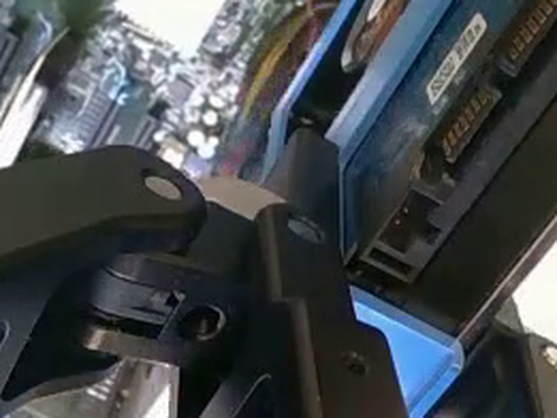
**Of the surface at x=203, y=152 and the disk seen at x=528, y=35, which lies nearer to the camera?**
The disk seen at x=528, y=35 is nearer.

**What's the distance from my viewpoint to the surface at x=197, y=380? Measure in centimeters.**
Depth: 10.8 cm.

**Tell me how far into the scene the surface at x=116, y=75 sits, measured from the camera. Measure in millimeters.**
It's roughly 462 mm from the lens.

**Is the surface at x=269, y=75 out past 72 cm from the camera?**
no

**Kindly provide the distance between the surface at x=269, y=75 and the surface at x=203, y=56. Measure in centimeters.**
Approximately 8.0 cm.

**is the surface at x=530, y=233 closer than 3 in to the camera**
no

